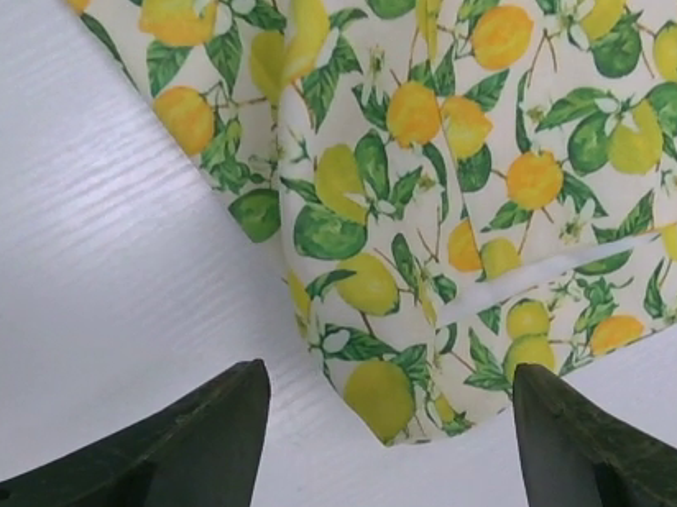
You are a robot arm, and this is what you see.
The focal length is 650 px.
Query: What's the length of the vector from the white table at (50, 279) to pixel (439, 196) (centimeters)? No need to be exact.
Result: 14 centimeters
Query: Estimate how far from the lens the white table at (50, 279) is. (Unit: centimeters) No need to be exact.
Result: 23 centimeters
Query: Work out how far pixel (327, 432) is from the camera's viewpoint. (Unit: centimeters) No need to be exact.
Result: 25 centimeters
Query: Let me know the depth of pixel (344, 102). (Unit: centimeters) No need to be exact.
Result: 19 centimeters
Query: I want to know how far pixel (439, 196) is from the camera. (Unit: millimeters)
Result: 218 millimeters
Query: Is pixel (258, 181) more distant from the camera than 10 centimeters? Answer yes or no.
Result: yes
